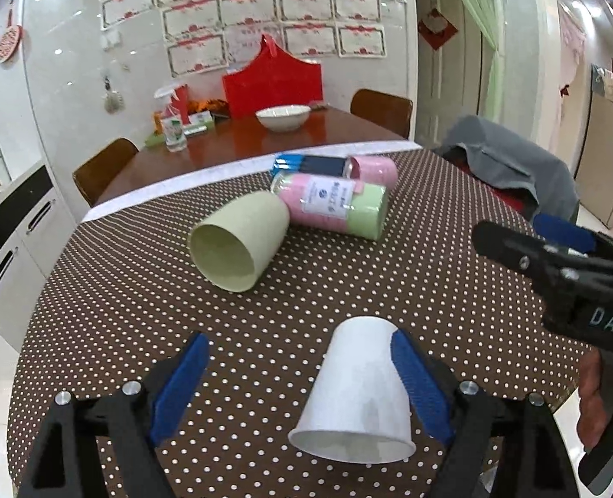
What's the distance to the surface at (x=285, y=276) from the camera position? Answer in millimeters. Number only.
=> 281
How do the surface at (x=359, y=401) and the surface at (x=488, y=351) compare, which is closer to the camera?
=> surface at (x=359, y=401)
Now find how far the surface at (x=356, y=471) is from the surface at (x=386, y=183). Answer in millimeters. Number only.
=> 352
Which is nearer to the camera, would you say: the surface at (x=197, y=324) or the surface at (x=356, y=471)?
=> surface at (x=356, y=471)
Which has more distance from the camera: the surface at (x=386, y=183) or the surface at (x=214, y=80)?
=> surface at (x=214, y=80)
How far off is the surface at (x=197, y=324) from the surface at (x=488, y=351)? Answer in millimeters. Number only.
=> 279
